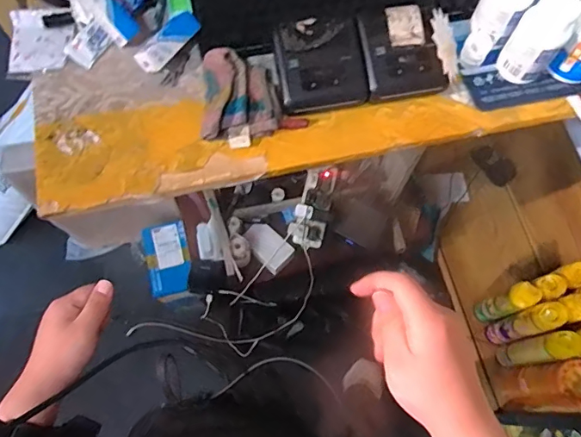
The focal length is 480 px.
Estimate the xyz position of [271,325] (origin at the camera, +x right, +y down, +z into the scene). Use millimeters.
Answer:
(-55, 313, 1390)

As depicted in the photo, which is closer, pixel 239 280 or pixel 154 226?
pixel 239 280

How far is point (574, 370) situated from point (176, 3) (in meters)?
1.118

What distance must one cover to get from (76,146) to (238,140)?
7.48 inches

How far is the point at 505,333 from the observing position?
1232 millimetres

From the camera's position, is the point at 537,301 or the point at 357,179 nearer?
the point at 537,301

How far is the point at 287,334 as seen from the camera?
1383 millimetres

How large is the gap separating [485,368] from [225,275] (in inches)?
30.17

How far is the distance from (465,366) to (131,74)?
1.671ft

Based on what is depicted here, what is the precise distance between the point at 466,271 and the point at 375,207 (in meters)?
0.381

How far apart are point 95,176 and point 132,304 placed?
3.241 feet

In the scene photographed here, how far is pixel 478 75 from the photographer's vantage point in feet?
1.988

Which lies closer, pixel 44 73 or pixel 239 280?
pixel 44 73

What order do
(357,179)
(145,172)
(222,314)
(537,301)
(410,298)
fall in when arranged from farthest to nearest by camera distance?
(222,314), (357,179), (537,301), (145,172), (410,298)

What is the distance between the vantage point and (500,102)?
1.965 feet

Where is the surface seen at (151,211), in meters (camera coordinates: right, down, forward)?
(-0.430, -0.021, 1.487)

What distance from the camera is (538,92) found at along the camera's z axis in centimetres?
59.6

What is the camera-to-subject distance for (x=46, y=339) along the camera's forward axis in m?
0.471

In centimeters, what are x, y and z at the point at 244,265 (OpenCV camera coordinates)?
(-11.7, 12.2, 122.3)

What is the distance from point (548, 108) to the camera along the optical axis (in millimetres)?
588

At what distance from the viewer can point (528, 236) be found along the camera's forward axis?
139.6 centimetres

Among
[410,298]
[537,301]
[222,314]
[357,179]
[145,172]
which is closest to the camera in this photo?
[410,298]

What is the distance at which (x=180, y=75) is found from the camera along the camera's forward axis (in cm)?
60.3
